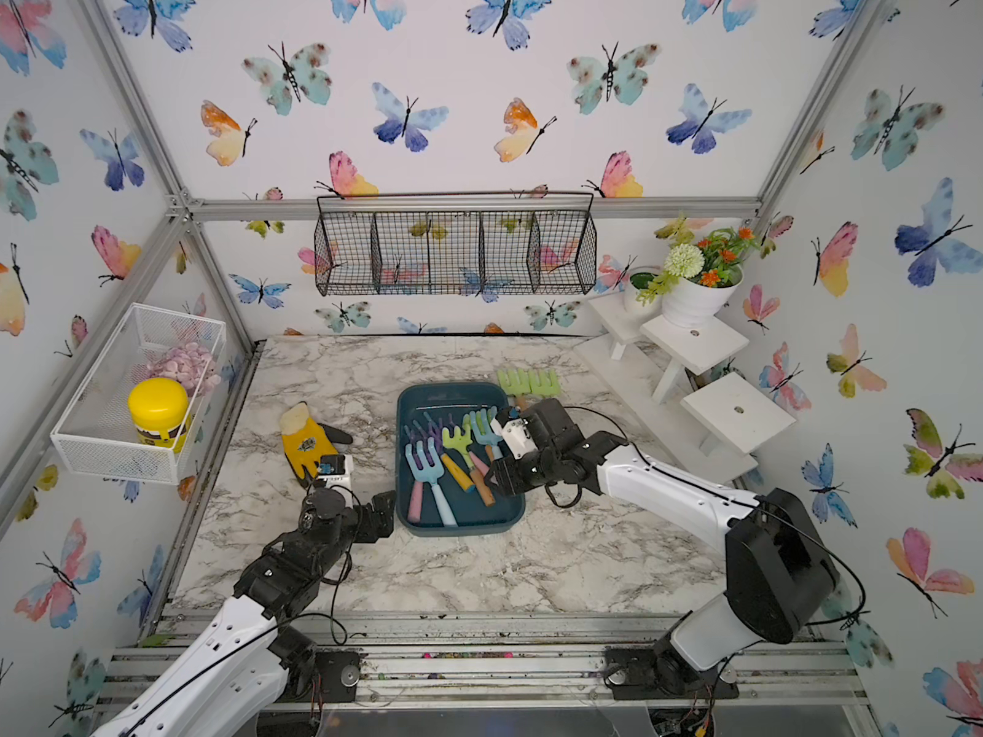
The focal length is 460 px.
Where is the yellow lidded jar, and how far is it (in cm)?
(158, 405), 64.5 cm
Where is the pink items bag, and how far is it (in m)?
(192, 365), 0.705 m
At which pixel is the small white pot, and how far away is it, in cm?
(648, 308), 102.4 cm
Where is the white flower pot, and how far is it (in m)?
(692, 303), 0.894 m
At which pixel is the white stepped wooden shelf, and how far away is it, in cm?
(711, 425), 88.2 cm
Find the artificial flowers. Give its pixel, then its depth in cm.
(716, 260), 84.3 cm
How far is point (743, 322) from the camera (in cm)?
104.1
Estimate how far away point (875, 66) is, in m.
0.739
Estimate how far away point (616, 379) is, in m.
1.150
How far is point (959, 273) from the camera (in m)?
0.594
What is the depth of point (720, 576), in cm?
85.9
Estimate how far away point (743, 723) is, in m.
0.722
